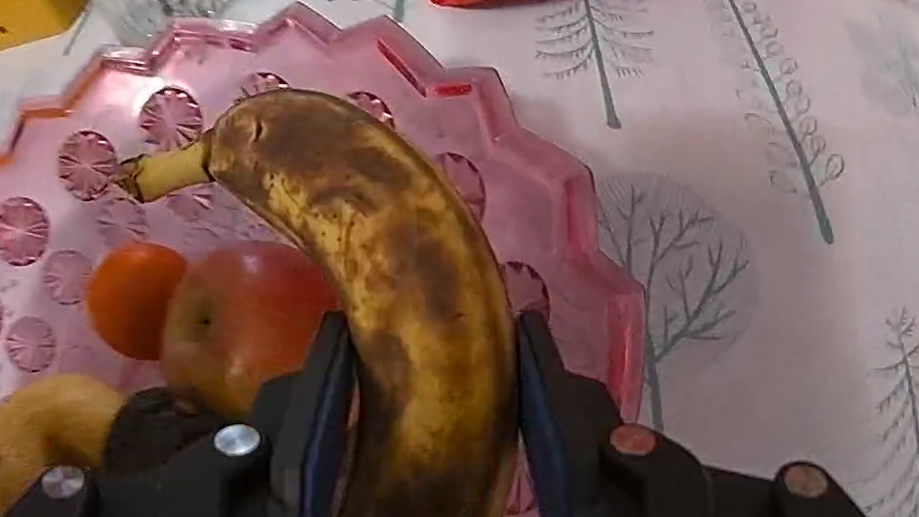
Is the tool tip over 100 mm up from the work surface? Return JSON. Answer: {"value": false}
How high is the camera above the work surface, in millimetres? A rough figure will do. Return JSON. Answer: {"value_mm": 204}
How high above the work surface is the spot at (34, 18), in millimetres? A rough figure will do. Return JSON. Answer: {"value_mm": 21}
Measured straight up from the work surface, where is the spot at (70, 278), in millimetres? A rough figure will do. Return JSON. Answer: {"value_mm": 23}
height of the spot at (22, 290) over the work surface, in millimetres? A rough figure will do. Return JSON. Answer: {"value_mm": 33}
